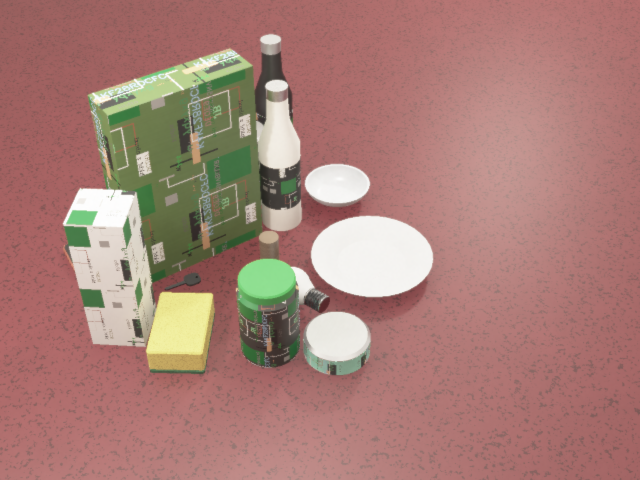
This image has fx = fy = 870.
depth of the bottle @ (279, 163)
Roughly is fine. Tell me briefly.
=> Roughly 4 ft from the viewpoint.
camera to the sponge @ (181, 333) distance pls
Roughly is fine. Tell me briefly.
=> Approximately 4 ft.
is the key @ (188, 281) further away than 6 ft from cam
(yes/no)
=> No
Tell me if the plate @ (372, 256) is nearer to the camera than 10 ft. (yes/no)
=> Yes
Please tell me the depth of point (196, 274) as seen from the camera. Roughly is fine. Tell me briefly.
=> About 4 ft from the camera.
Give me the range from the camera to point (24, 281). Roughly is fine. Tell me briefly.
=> Approximately 4 ft.
